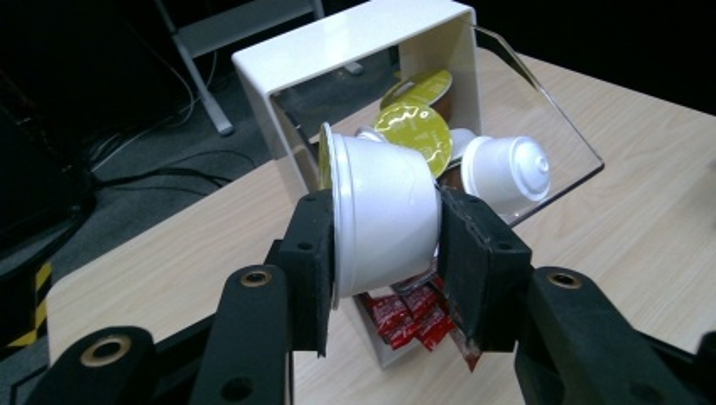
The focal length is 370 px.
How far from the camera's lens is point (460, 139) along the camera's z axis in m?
0.240

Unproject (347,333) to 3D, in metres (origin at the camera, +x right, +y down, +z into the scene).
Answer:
(-0.011, 0.127, 0.356)

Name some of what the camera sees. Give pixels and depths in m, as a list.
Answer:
- white capsule (380, 223): 0.094 m
- white box (355, 43): 0.209 m

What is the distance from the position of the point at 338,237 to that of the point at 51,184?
1.803m

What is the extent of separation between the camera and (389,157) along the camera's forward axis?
105mm

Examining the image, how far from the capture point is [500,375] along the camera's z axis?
30.8 cm

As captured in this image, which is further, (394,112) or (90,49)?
(90,49)

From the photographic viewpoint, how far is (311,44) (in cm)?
21.6

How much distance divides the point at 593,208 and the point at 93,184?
6.237ft

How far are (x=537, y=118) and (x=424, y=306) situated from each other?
0.472 ft

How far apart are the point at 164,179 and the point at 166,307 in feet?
4.562

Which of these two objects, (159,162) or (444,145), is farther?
(159,162)

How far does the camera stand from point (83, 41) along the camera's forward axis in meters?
1.572

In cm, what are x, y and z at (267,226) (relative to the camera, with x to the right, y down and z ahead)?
(-11.5, 3.1, 46.7)

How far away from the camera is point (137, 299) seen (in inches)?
16.66

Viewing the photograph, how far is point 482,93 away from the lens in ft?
0.789

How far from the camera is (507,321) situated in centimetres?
7.8

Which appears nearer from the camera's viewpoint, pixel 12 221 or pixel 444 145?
pixel 444 145
